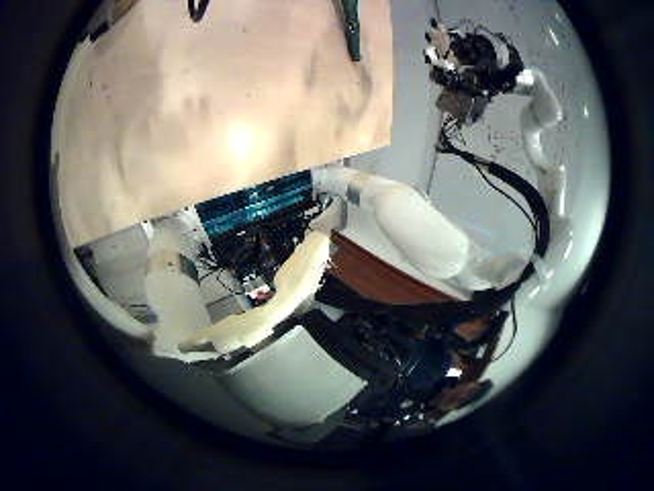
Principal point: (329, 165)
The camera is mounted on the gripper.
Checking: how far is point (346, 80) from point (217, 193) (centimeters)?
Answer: roughly 43 cm
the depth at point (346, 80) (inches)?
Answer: roughly 16 in
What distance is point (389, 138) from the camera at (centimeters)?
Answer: roughly 70 cm
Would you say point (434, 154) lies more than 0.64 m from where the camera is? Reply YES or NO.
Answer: YES
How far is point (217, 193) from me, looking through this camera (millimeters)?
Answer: roughly 252 mm
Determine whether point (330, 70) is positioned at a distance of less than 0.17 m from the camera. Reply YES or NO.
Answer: NO
